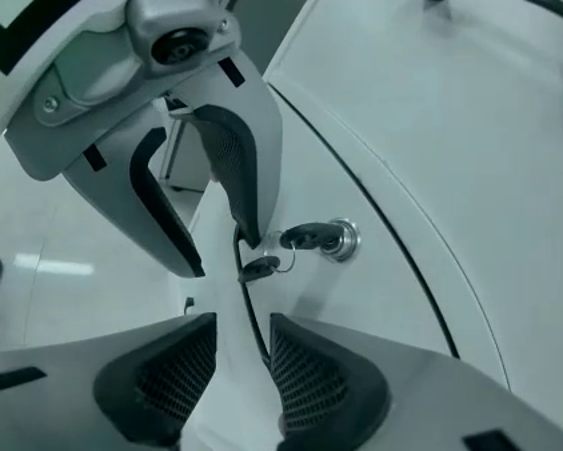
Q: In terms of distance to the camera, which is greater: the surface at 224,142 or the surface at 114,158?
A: the surface at 224,142
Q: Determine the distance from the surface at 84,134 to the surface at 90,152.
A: 1.1 centimeters
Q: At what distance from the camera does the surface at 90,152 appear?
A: 7.6 centimeters
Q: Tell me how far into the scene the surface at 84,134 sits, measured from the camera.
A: 7.0 centimeters
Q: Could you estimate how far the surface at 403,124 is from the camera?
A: 8.4 centimeters
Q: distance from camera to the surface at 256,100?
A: 10.9 centimeters
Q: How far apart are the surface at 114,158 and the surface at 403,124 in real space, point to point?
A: 14.7 centimeters
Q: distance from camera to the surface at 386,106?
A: 9.0 centimeters
